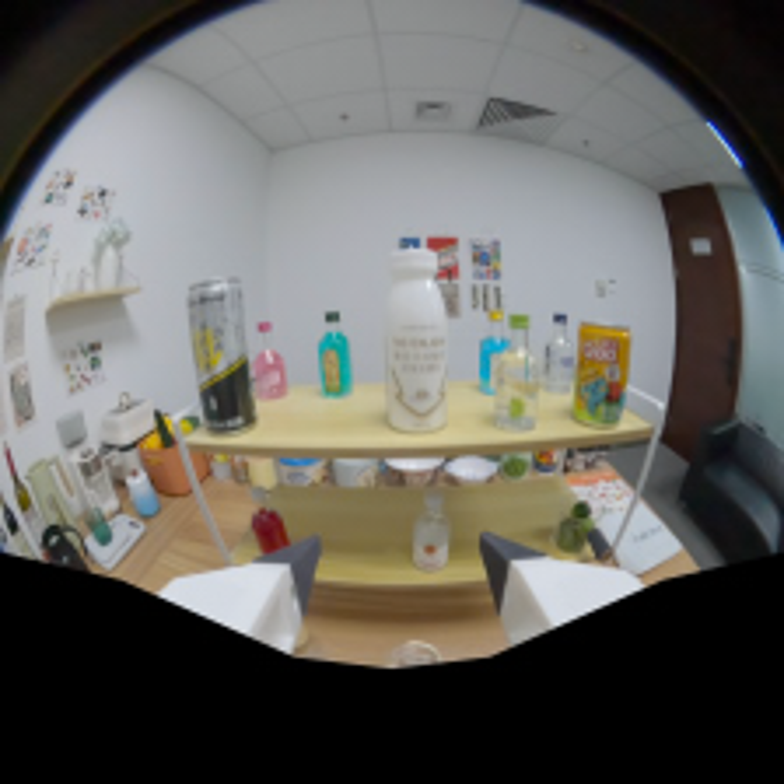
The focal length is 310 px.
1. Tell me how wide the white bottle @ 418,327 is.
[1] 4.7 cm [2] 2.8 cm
[1] 4.7 cm
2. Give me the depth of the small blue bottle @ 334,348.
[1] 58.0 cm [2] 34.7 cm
[2] 34.7 cm
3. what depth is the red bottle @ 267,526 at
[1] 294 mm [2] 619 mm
[1] 294 mm
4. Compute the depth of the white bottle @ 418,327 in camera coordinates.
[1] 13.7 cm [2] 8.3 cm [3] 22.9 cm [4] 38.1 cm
[3] 22.9 cm
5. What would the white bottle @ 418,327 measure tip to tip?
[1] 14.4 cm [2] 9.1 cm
[1] 14.4 cm
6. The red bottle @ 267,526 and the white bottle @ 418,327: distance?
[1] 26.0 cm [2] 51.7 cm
[1] 26.0 cm
